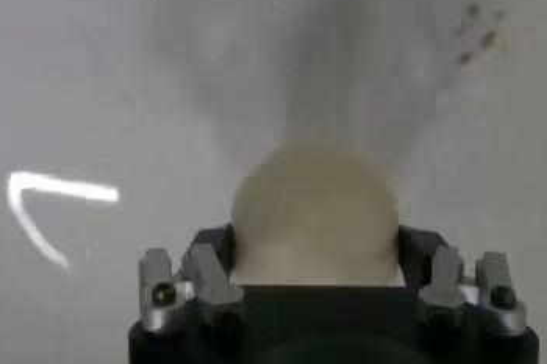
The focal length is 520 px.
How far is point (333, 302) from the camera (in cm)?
15.9
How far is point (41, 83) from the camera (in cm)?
27.7
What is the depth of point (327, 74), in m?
0.30
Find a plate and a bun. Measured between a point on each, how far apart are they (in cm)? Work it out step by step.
Plate: at (21, 77), depth ≈ 27.5 cm
Bun: at (313, 213), depth ≈ 22.1 cm
Offset across the image ≈ 16.6 cm
Depth offset = 27.5 - 22.1 = 5.4 cm
Straight-line distance = √(offset across the image² + depth offset²) = √(16.6² + 5.4²) = 17.5 cm
